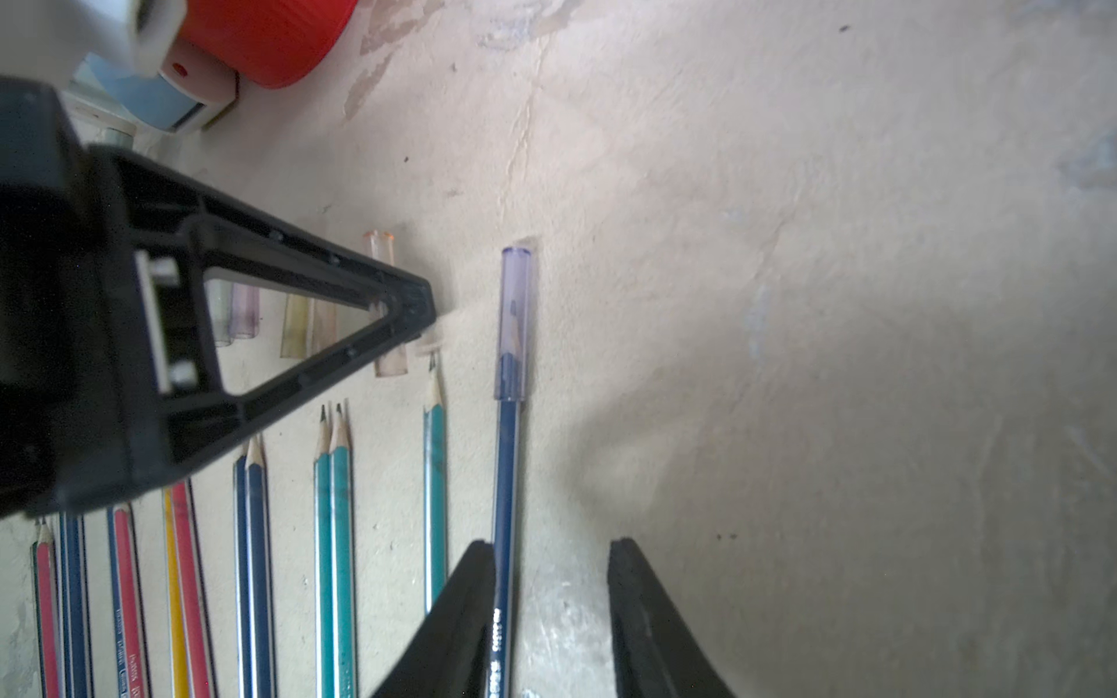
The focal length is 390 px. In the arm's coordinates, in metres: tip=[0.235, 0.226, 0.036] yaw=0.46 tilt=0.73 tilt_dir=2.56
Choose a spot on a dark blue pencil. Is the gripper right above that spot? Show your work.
Dark blue pencil: pixel (507, 483)
Going straight down, the gripper lands at: (590, 539)
Offset right in the picture: about -0.026 m
Offset up in the picture: about 0.014 m
Picture right, in the arm's axes = (cos(yaw), sin(yaw)) = (cos(0.46), sin(0.46)) = (0.896, 0.444)
Picture up, in the arm's axes = (-sin(yaw), cos(yaw)) = (-0.444, 0.896)
Move = offset right * picture right + offset up * picture up = -0.026 * (0.896, 0.444) + 0.014 * (-0.444, 0.896) = (-0.030, 0.001) m
Goal = tip + move = (0.235, 0.226) + (-0.030, 0.001) = (0.205, 0.227) m
Length of the move = sqrt((-0.030)^2 + 0.001^2) = 0.030 m
Lined up (within 0.02 m)? 0.030 >= 0.02, so no
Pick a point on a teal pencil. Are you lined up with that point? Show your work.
Teal pencil: pixel (436, 459)
Going straight down, the gripper lands at: (590, 539)
Offset right in the picture: about -0.055 m
Offset up in the picture: about 0.019 m
Picture right, in the arm's axes = (cos(yaw), sin(yaw)) = (cos(0.46), sin(0.46)) = (0.896, 0.444)
Picture up, in the arm's axes = (-sin(yaw), cos(yaw)) = (-0.444, 0.896)
Move = offset right * picture right + offset up * picture up = -0.055 * (0.896, 0.444) + 0.019 * (-0.444, 0.896) = (-0.058, -0.007) m
Goal = tip + move = (0.235, 0.226) + (-0.058, -0.007) = (0.177, 0.219) m
Length of the move = sqrt((-0.058)^2 + (-0.007)^2) = 0.058 m
Lined up (within 0.02 m)? 0.058 >= 0.02, so no
